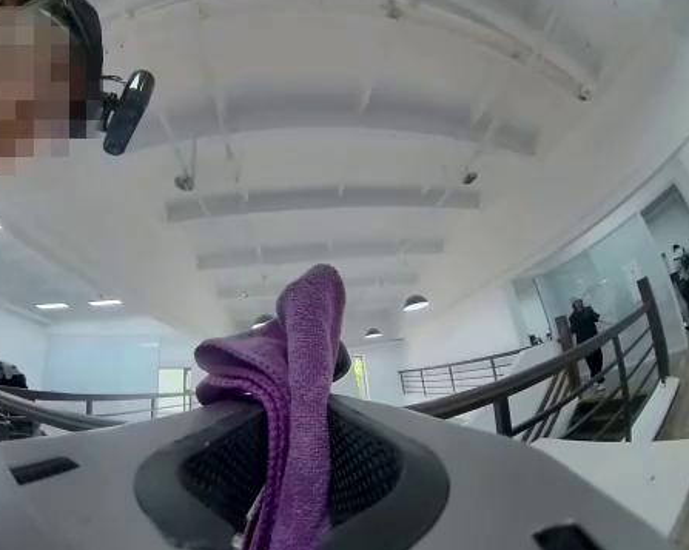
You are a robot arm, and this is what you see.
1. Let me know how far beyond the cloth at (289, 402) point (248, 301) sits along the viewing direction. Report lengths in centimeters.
Around 592 cm, I think.
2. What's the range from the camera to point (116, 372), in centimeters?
That's 365 cm.
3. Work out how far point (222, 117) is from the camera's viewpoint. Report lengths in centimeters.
Roughly 198 cm from the viewpoint.
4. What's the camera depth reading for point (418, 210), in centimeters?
It's about 447 cm away.
